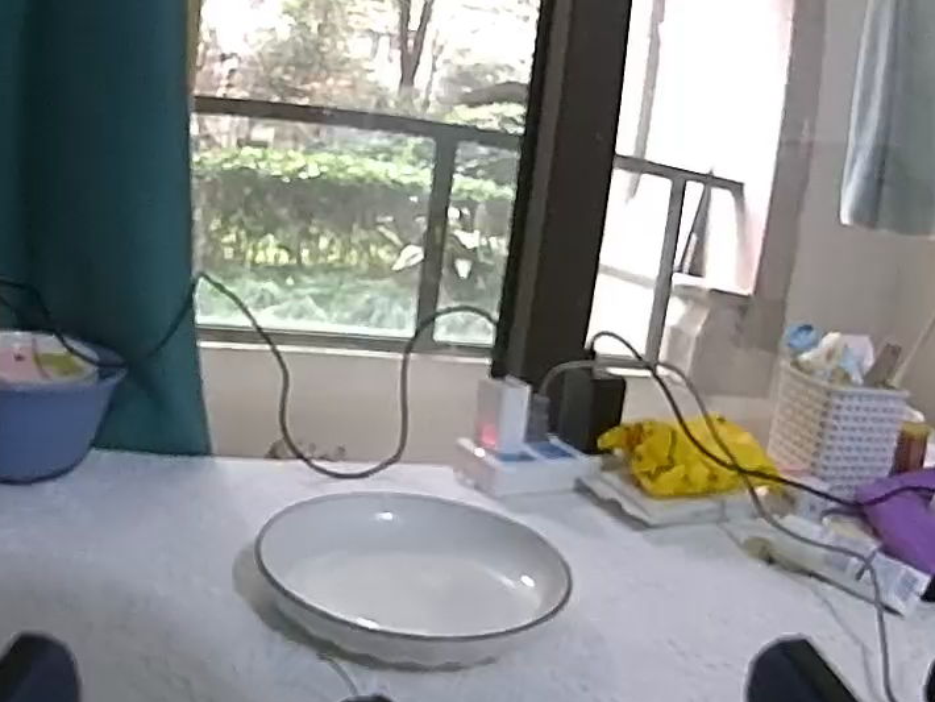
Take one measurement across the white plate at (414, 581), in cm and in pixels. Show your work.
Actual size ≈ 17.3 cm
Edge pixels: (259, 564), (568, 596)
Size in the image = √((568 − 259)² + (596 − 564)²) = 311 px
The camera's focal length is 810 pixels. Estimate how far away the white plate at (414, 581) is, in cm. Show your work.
Depth = focal length × actual size ÷ size in the image = 810 × 17.3 ÷ 311 = 45.1 cm
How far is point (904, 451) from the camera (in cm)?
64.7
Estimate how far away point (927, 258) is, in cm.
153.7
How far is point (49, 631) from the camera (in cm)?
36.2
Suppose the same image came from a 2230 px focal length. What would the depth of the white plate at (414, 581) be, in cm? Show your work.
Depth = focal length × actual size ÷ size in the image = 2230 × 17.3 ÷ 311 = 124.0 cm
